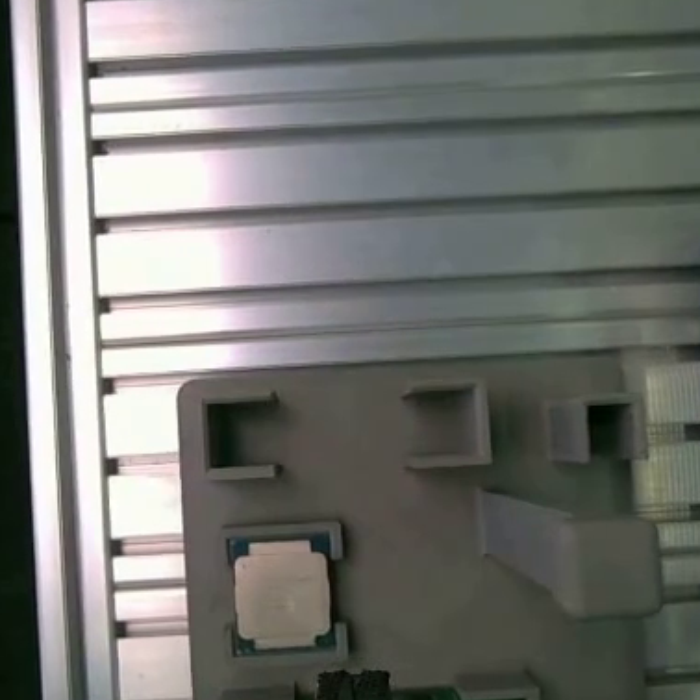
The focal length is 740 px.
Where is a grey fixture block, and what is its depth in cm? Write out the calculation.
Pixel: (595, 563)
Opposite edges: (559, 603), (574, 517)
Size in the image = sqrt((574 - 559)^2 + (603 - 517)^2) = 87 px
Actual size ≈ 2.7 cm
Distance from the camera = focal length * actual size / size in the image = 740 * 2.7 / 87 = 23.0 cm
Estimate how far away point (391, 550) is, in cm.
35.3
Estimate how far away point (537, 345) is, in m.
0.362
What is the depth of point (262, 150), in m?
0.365
